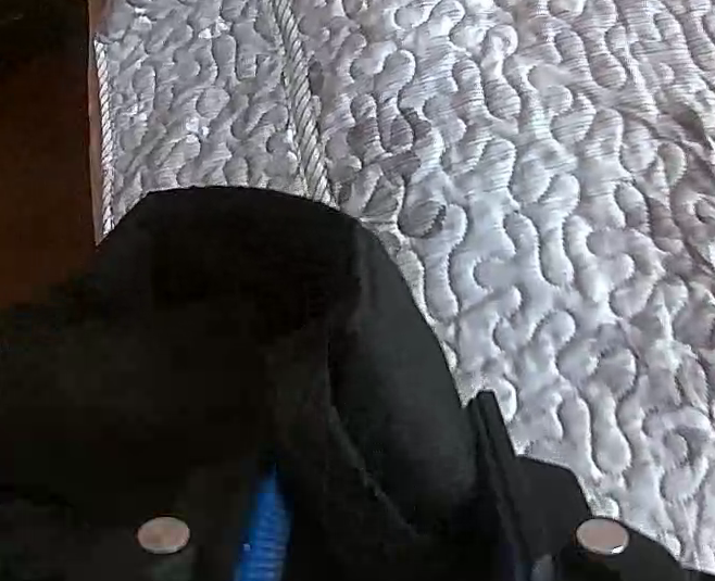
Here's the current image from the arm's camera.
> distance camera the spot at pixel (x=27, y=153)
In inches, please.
42.0
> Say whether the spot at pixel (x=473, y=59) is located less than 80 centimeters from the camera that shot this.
Yes.
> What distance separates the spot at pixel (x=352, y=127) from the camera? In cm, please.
39.0
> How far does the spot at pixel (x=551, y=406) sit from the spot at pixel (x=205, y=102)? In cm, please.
29.2
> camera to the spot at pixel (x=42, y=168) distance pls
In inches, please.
41.5
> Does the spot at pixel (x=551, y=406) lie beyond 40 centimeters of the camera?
No.
